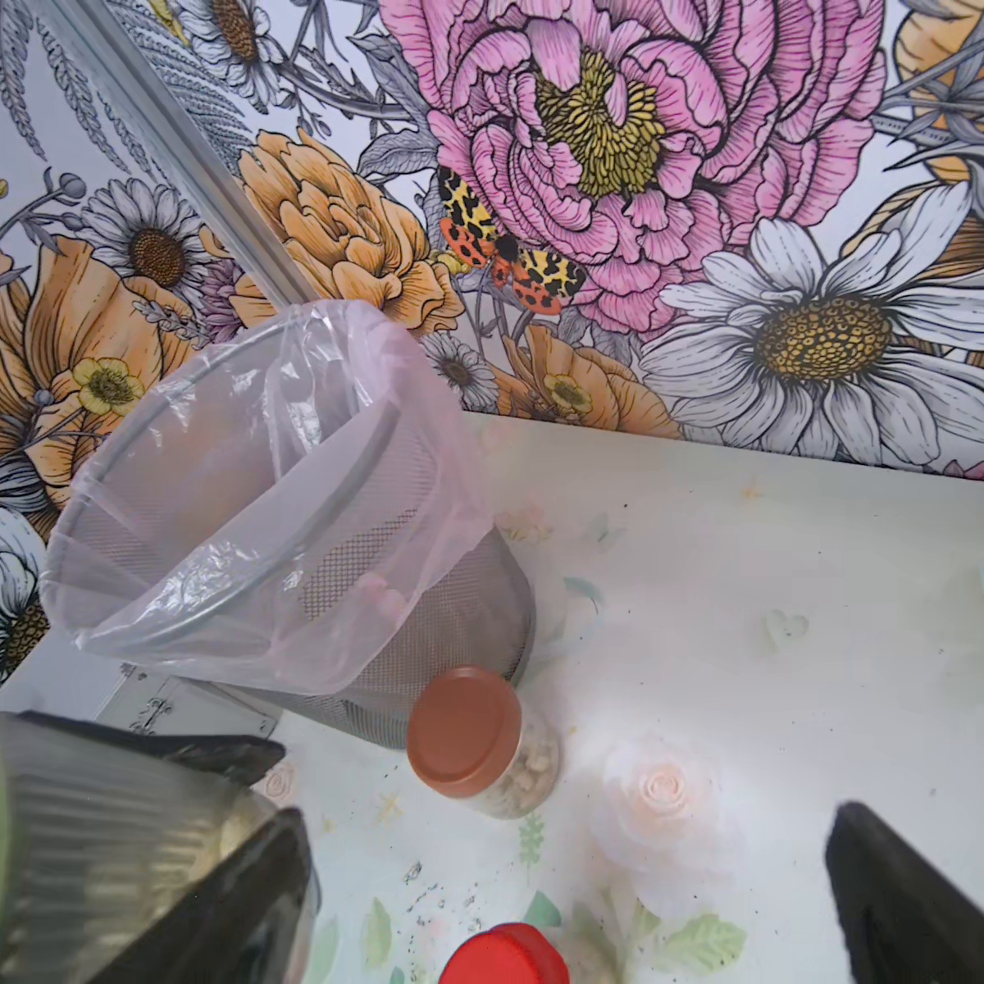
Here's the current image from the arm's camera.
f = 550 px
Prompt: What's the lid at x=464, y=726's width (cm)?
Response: Width-wise, the lid at x=464, y=726 comes in at 7.9 cm.

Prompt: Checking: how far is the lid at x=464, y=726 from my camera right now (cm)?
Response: The estimated depth of the lid at x=464, y=726 from the camera is 38.4 cm.

